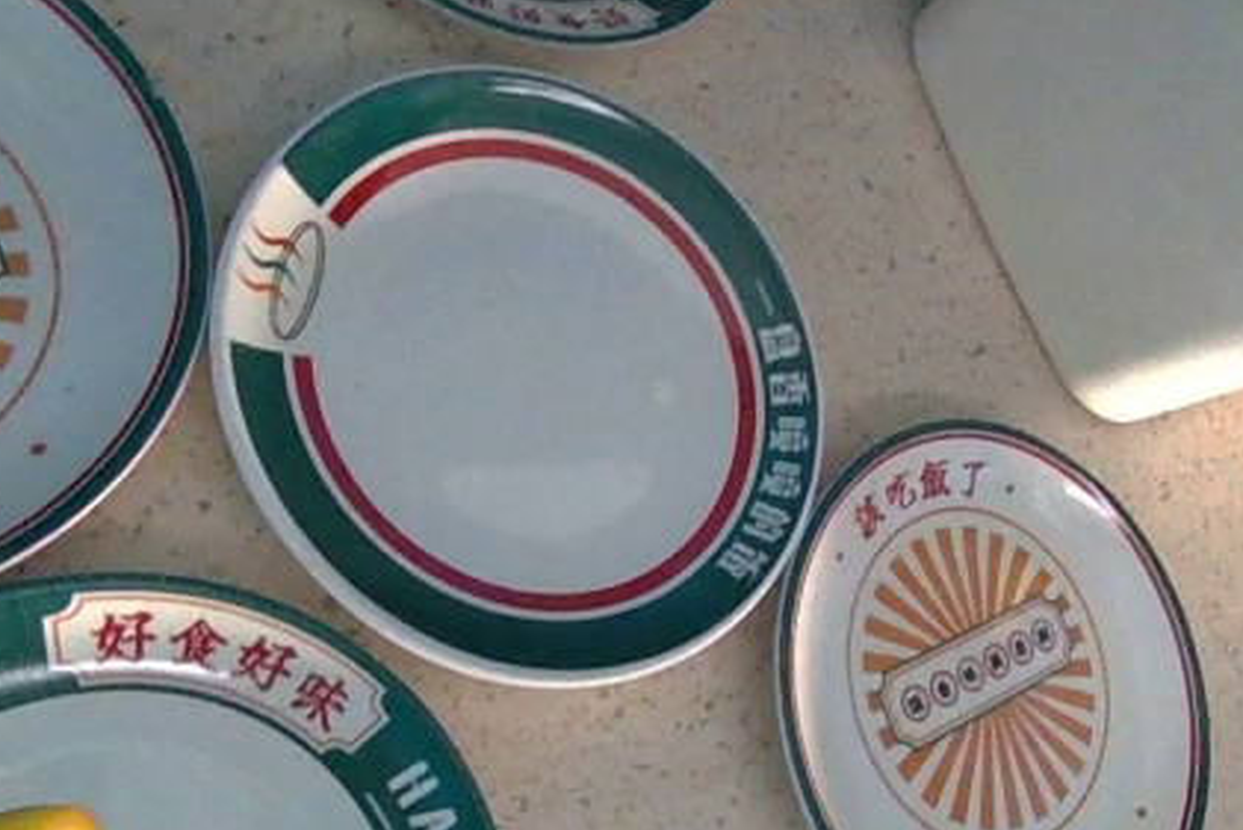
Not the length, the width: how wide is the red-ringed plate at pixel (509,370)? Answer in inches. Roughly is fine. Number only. 7
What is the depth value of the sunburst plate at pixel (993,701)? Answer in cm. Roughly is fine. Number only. 38
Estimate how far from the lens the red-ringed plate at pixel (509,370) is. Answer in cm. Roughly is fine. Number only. 33
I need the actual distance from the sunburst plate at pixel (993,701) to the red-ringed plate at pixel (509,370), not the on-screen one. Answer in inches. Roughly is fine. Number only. 8
